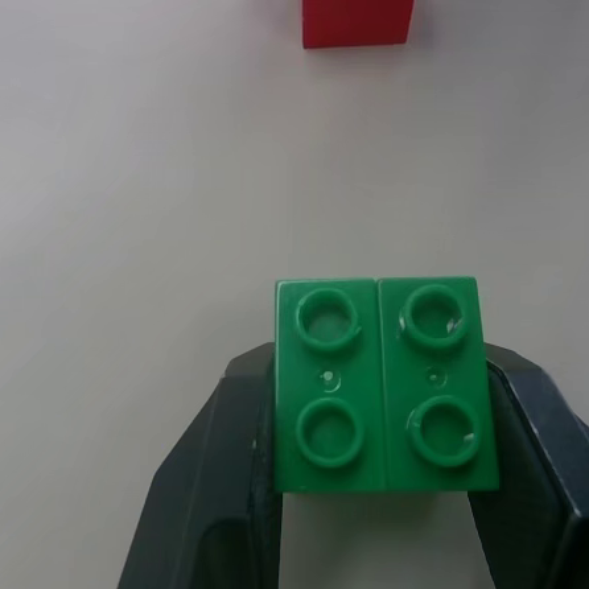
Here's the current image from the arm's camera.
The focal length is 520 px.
Moving the red cube at [333, 23] and the green cube at [383, 406] only sideways so that one eclipses the other as seen from the camera, which does the eclipsing, the red cube at [333, 23] or the green cube at [383, 406]? -> the green cube
Tearing strips off a print of this image starting at its top, which of the red cube at [333, 23] or the green cube at [383, 406] is torn away first? -> the red cube
